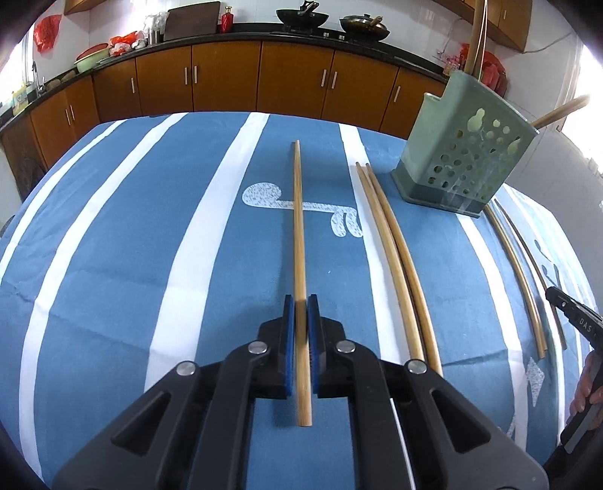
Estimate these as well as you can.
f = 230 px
The segment joining the blue striped tablecloth at (151, 245) and the point at (426, 241) has a length of 226mm.
The distance separating the green perforated utensil holder at (467, 158) and the long wooden chopstick at (299, 226) is roughly 180mm.
Comparing the long wooden chopstick at (299, 226) and the point at (449, 238), the smaller distance from the camera belongs to the long wooden chopstick at (299, 226).
The camera sees the green perforated utensil holder at (467, 158) at a depth of 172mm.
Seen from the camera, the point at (426, 241) lies further off than the point at (169, 257) by about 48mm.
The actual distance between the point at (449, 238) and the point at (135, 256) is close to 274mm.
Seen from the camera, the blue striped tablecloth at (151, 245) lies at a depth of 143mm.
The camera is separated from the point at (135, 256) by 135mm.
